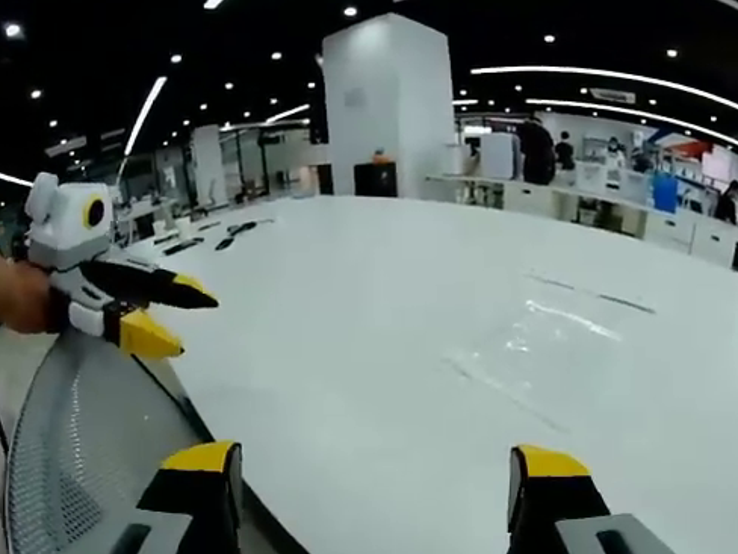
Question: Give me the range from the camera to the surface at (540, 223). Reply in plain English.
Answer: The distance between the lens and the surface at (540, 223) is 0.969 meters.

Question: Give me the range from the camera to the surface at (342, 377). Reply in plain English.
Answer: The distance between the lens and the surface at (342, 377) is 0.345 meters.

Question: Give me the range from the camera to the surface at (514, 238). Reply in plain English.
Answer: The distance between the lens and the surface at (514, 238) is 0.813 meters.

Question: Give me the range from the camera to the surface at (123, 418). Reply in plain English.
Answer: The distance between the lens and the surface at (123, 418) is 0.194 meters.

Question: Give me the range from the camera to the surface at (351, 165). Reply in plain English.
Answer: The distance between the lens and the surface at (351, 165) is 3.355 meters.

